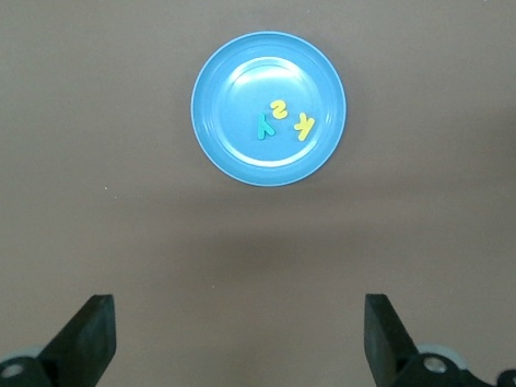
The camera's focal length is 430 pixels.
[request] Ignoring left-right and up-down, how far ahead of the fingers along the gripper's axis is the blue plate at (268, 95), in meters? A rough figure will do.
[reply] about 0.40 meters
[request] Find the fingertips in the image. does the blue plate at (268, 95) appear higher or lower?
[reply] higher
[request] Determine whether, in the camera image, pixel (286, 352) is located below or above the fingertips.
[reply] below
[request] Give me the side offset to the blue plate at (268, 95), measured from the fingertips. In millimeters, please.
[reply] 10 millimeters right
